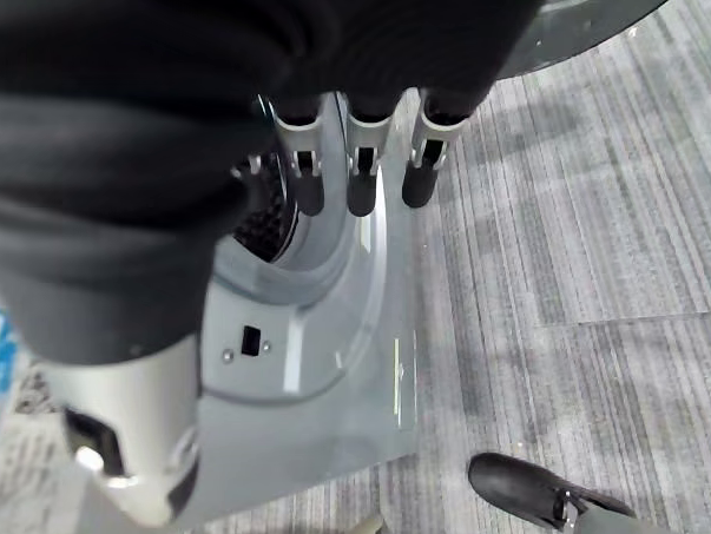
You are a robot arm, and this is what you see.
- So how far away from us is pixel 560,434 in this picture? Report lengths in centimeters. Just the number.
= 45.9
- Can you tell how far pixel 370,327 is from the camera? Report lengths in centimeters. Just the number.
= 36.3
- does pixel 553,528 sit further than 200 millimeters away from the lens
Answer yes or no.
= Yes.
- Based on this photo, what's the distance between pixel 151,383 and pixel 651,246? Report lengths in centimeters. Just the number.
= 60.0
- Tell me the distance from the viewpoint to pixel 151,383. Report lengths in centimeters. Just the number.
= 7.2
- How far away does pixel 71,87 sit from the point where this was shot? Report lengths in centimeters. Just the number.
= 4.5
